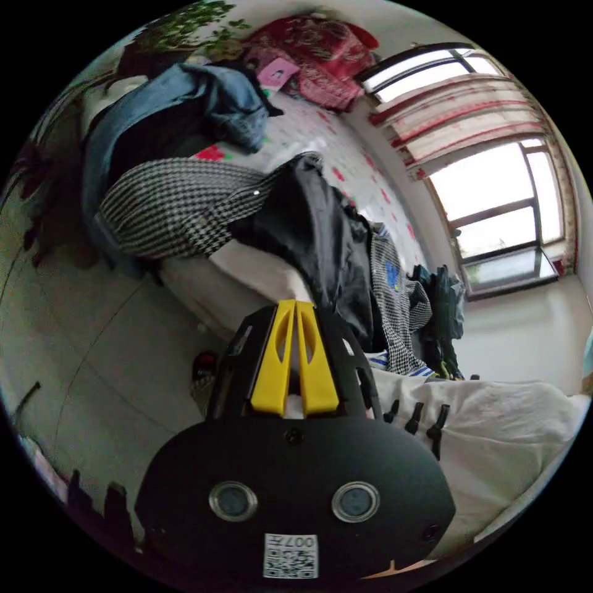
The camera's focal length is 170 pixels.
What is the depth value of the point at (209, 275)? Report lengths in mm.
Roughly 238 millimetres from the viewpoint.
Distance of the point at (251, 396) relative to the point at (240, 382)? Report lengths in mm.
Just about 8 millimetres.
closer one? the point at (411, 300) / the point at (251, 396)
I'd say the point at (251, 396).
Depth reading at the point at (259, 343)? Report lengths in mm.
The camera is 85 millimetres from the point at (259, 343).
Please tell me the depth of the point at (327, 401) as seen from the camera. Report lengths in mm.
62 millimetres from the camera.
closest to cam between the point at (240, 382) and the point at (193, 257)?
The point at (240, 382) is the nearer one.
